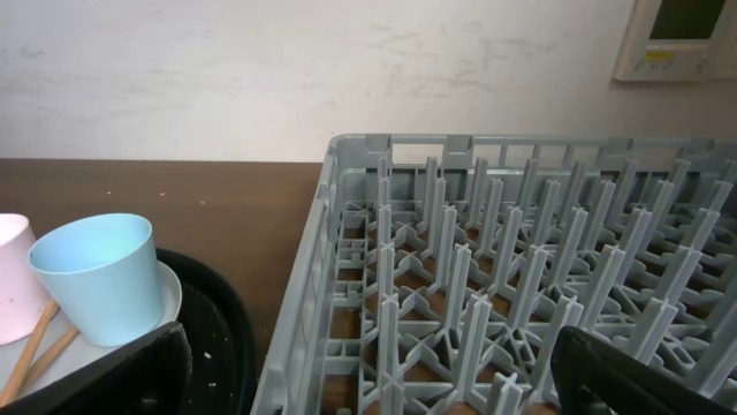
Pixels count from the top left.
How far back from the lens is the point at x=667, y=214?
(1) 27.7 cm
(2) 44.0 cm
(2)
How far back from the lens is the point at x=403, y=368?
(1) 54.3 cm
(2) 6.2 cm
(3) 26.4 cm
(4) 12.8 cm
(3)
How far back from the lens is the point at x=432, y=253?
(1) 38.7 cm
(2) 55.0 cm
(1)
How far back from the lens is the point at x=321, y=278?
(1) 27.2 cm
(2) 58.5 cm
(1)
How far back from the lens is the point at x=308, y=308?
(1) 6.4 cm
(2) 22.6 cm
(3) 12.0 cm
(2)
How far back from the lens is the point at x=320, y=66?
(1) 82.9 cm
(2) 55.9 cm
(2)
